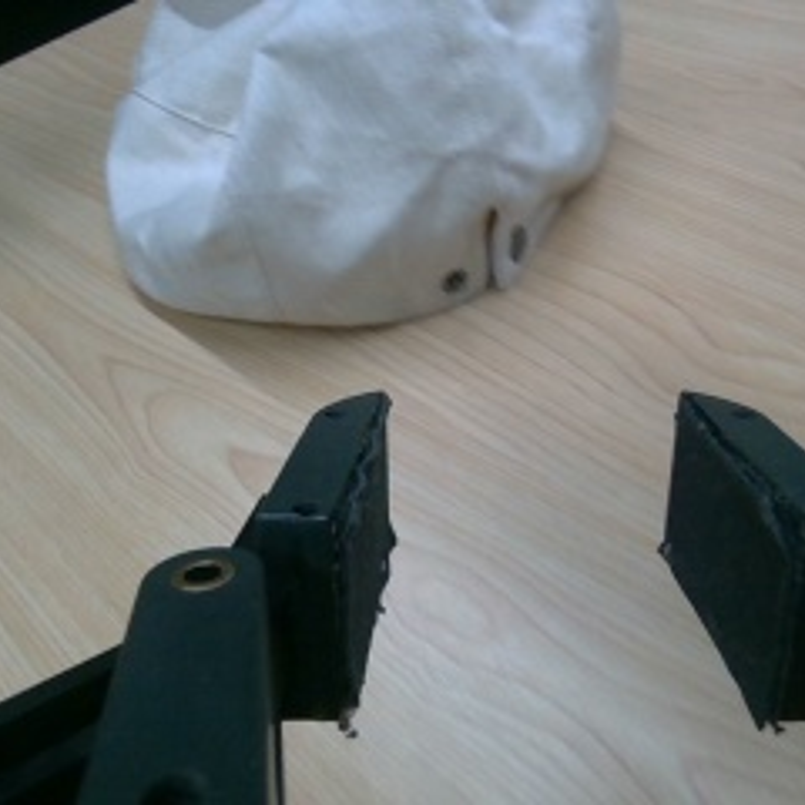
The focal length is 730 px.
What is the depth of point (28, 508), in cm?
22.2
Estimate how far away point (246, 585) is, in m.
0.066
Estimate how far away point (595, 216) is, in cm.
28.2
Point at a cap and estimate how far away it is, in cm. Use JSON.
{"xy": [357, 142], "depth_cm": 21.6}
